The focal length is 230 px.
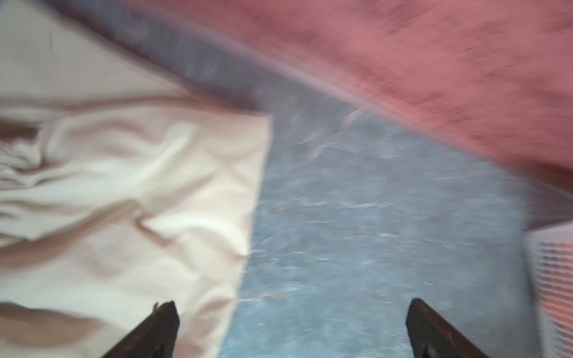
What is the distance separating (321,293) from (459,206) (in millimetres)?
276

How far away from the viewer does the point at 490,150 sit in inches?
16.96

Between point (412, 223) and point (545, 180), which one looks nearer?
point (412, 223)

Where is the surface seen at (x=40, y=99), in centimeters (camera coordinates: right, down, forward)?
(-20.7, -6.3, 20.2)

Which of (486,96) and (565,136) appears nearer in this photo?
(486,96)

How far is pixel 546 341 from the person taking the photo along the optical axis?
0.370m

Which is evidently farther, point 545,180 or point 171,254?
point 545,180

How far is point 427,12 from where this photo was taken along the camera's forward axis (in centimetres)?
23.0

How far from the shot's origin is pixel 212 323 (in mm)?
213

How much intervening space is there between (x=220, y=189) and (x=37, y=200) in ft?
0.439

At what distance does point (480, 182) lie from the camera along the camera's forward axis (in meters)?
0.405

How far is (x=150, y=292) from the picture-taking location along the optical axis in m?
0.204

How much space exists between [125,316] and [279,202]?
171 millimetres

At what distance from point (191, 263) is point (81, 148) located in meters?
0.128

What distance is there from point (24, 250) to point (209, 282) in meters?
0.136

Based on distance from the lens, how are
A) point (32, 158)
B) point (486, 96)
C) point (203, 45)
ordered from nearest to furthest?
point (32, 158) → point (203, 45) → point (486, 96)

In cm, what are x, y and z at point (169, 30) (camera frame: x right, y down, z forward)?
(-13.5, -16.0, 27.4)

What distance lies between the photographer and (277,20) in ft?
0.915

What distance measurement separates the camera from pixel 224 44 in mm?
293

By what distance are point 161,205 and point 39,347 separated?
119 millimetres

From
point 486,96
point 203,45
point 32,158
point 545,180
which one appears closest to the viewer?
point 32,158

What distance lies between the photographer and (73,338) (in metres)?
0.182

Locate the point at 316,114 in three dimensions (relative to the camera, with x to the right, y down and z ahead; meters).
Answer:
(0.041, -0.082, 0.318)
